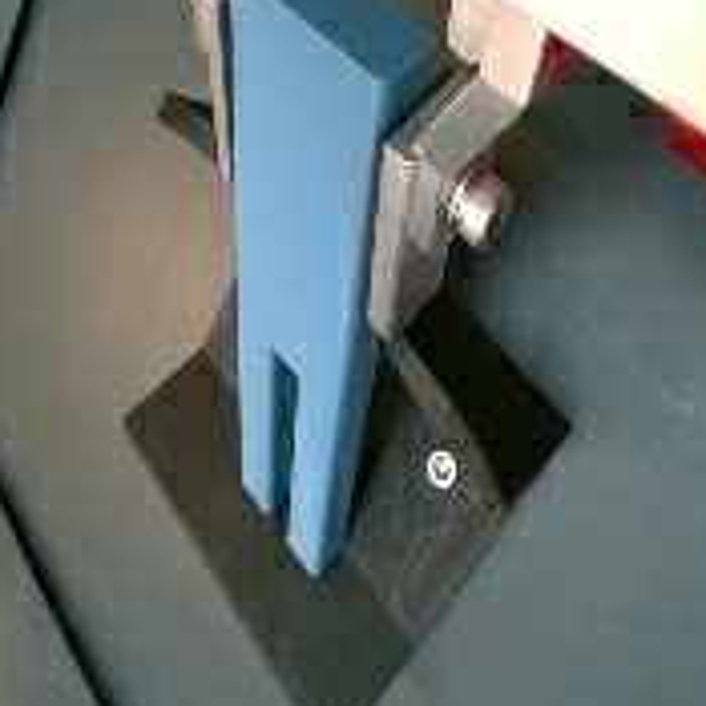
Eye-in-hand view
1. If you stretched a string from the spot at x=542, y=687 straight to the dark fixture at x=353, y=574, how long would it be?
Roughly 6.7 cm
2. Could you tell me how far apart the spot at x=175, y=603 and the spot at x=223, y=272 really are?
Roughly 11.7 cm
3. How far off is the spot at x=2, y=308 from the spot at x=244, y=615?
Roughly 21.2 cm
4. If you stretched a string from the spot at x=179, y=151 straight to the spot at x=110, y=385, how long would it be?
Roughly 9.2 cm
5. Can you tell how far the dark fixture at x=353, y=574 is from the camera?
Roughly 22.7 cm
